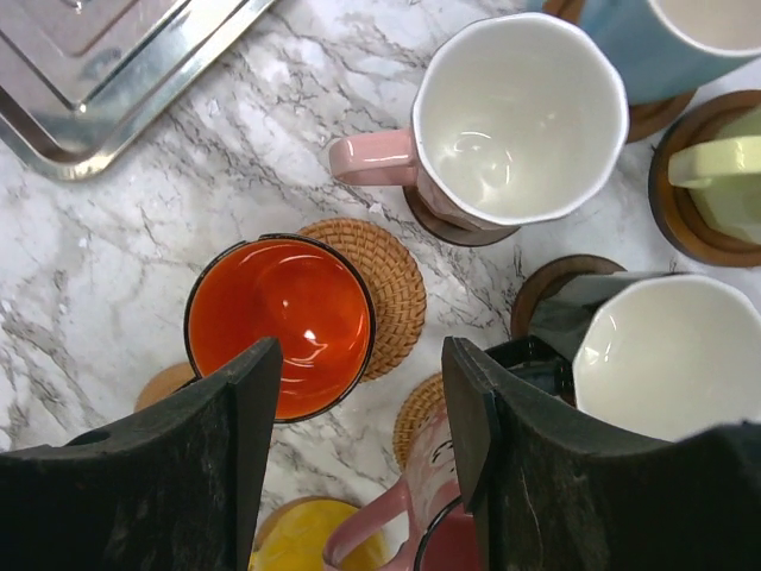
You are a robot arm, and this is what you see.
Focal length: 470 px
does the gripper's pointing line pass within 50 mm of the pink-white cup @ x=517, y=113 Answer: no
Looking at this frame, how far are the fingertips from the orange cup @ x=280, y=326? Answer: about 142 mm
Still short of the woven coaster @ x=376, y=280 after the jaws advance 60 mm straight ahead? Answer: yes
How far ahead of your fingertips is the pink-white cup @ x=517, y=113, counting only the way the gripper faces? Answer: about 137 mm
